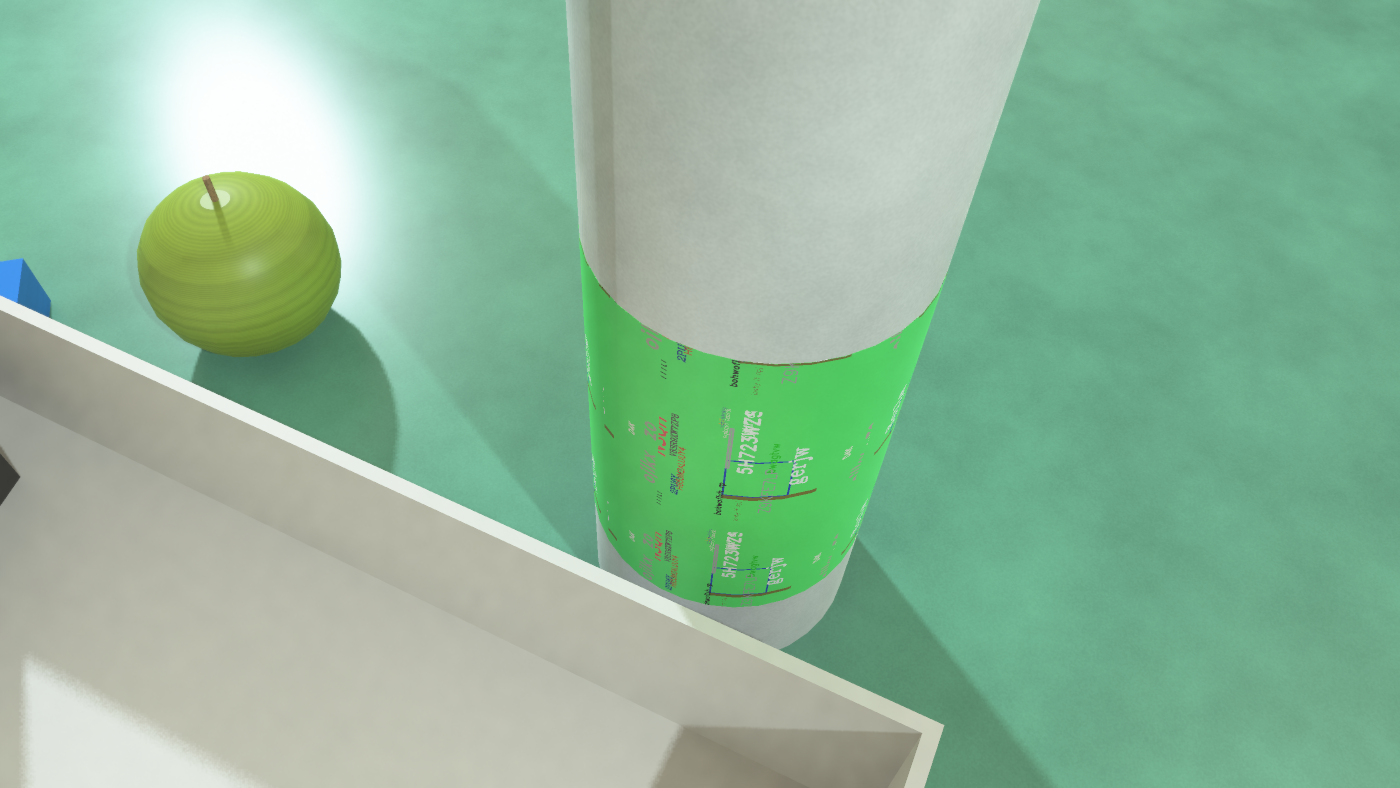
<question>How far is the point at [211, 682] from me, looking through this camera? I need it in mm. Reply in plain English.</question>
<answer>The point at [211, 682] sits 322 mm from the camera.</answer>
<question>How far off is the point at [805, 132] from whoever took this picture? I need it in mm. Reply in plain English.</question>
<answer>The point at [805, 132] appears at a camera distance of 168 mm.</answer>
<question>Going by depth from the camera, is the point at [595, 405] the nearer one relative to the point at [273, 598]?</question>
<answer>yes</answer>
